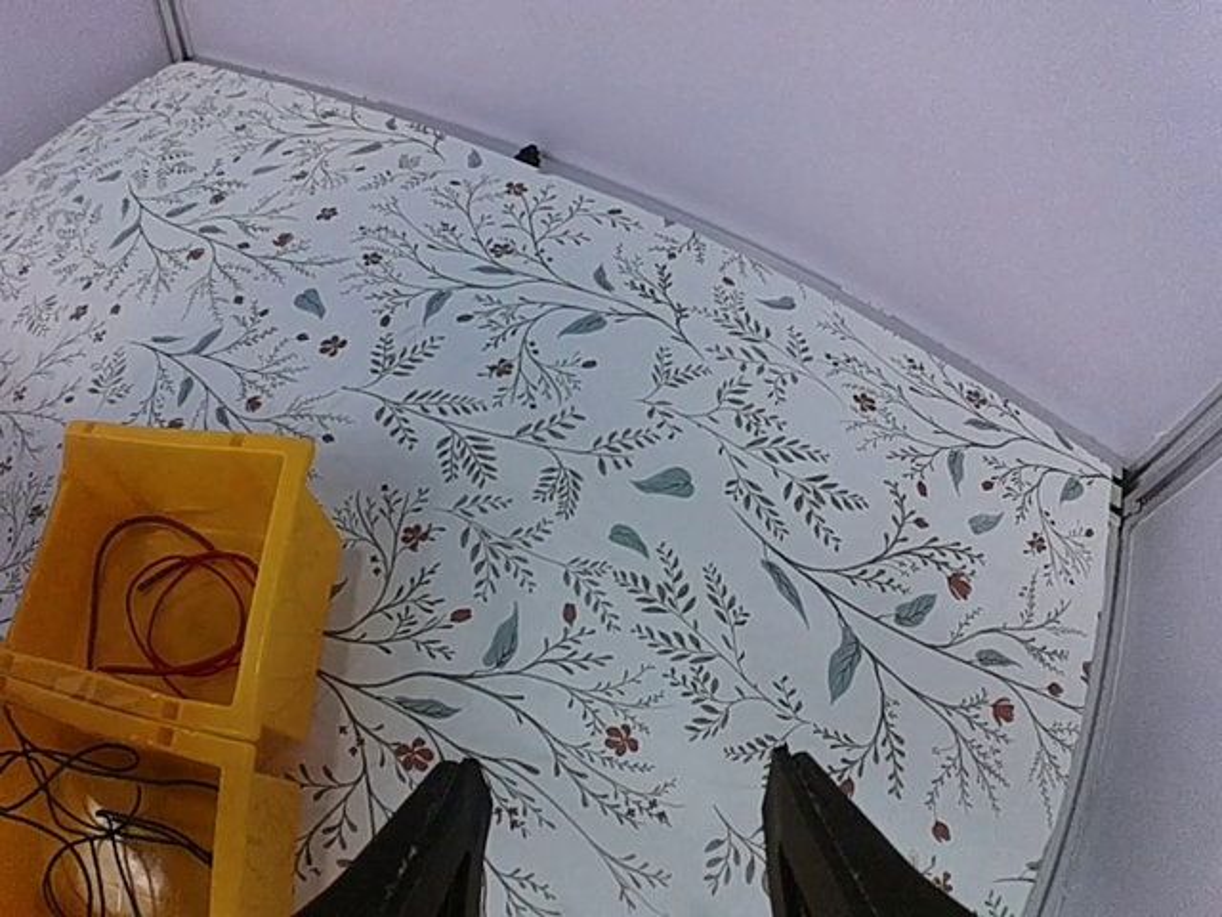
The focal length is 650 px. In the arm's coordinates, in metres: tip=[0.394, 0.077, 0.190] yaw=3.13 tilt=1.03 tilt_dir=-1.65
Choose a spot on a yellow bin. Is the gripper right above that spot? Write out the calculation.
Yellow bin: pixel (231, 486)
Going straight down, the gripper lands at: (574, 816)
Error right in the picture ≈ -0.156 m
Error up in the picture ≈ 0.121 m
Picture right, in the arm's axes = (cos(yaw), sin(yaw)) = (cos(3.13), sin(3.13)) = (-1.000, 0.012)
Picture up, in the arm's axes = (-sin(yaw), cos(yaw)) = (-0.012, -1.000)
Move = error right · picture right + error up · picture up = -0.156 · (-1.000, 0.012) + 0.121 · (-0.012, -1.000) = (0.155, -0.123) m
Target = tip + move = (0.394, 0.077) + (0.155, -0.123) = (0.549, -0.046) m
Distance to move = √(0.155² + (-0.123)²) = 0.198 m
Lined up (within 0.02 m)? 0.198 ≥ 0.02, so no
